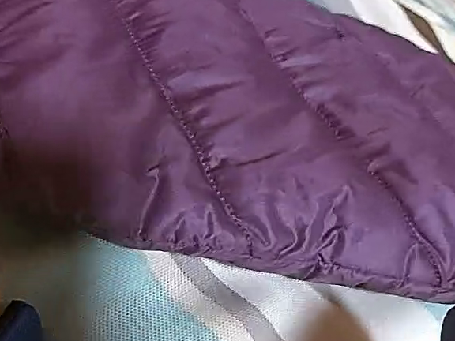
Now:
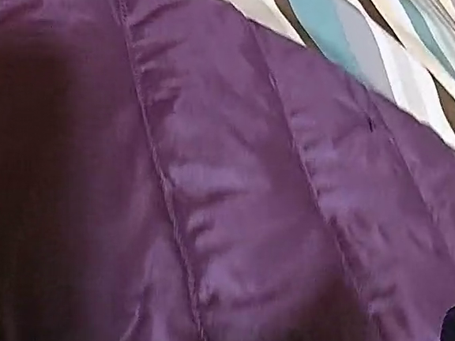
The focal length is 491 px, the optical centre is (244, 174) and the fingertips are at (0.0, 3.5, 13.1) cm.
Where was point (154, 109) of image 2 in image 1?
[145, 41]
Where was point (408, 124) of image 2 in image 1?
[377, 33]
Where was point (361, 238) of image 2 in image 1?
[348, 115]
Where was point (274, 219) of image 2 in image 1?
[262, 103]
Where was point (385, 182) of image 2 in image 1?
[363, 73]
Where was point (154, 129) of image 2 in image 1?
[148, 55]
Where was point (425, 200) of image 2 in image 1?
[405, 85]
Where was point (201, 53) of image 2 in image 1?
[177, 0]
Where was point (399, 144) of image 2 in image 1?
[370, 46]
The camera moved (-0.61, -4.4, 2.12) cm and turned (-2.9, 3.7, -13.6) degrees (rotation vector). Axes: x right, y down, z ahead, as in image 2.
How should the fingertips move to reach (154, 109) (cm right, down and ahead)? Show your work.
In image 1: (145, 41)
Lens distortion: small
With the camera's turn undone = (145, 41) rotated by (2.9, -3.7, 13.6) degrees = (148, -12)
Parallax in y = -12 − 109 = -121 px
Pixels from centre = -12 − 174 = -186 px
Depth = (focal length × move down − pixels from centre × move ahead) / parallax = (491 × (-4.4) − (-186) × 2.12) / (-121) = (-2160.4 − (-394.32)) / (-121) = -1766.08 / (-121) = 14.6 cm
Right of the camera = (x − centre x) × depth / focal length = (154 − 244) × 14.6 / 491 = -2.7 cm
Down from the camera = (y − centre y) × depth / focal length = (109 − 174) × 14.6 / 491 = -1.9 cm
From the fingertips = (right, down, depth) − fingertips = (-2.7, -1.9, 14.6) − (0.0, 3.5, 13.1) = (-2.7, -5.4, 1.5) cm
If I closed now, would that point be between the fingertips? no
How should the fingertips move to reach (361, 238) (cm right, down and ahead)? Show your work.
In image 1: (348, 115)
Lens distortion: small
With the camera's turn undone = (348, 115) rotated by (2.9, -3.7, 13.6) degrees = (330, 113)
Parallax in y = 113 − 238 = -125 px
Pixels from centre = 113 − 174 = -61 px
Depth = (focal length × move down − pixels from centre × move ahead) / parallax = (491 × (-4.4) − (-61) × 2.12) / (-125) = (-2160.4 − (-129.32)) / (-125) = -2031.08 / (-125) = 16.2 cm
Right of the camera ≈ 4.0 cm
Down from the camera ≈ 2.2 cm
From the fingertips = (right, down, depth) − fingertips = (4.0, 2.2, 16.2) − (0.0, 3.5, 13.1) = (4.0, -1.3, 3.1) cm
If I closed now, would that point be between the fingertips? no
